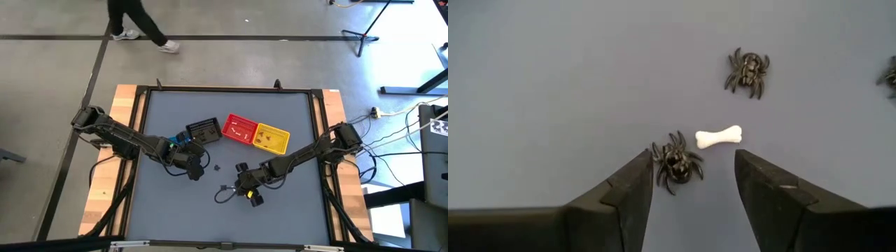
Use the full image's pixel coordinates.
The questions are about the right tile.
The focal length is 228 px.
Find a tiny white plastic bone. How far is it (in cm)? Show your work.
Pixel: (718, 136)
Edge pixels: (696, 140), (741, 133)
Size in the image = √((741 - 696)² + (140 - 133)²) = 46 px
Physical size ≈ 2.5 cm
Depth = focal length × physical size / size in the image = 228 × 2.5 / 46 = 12.4 cm
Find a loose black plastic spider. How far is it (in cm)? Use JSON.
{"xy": [676, 162], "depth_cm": 12.1}
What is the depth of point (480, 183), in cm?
12.0
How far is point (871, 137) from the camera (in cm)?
12.6
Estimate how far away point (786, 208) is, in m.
0.066
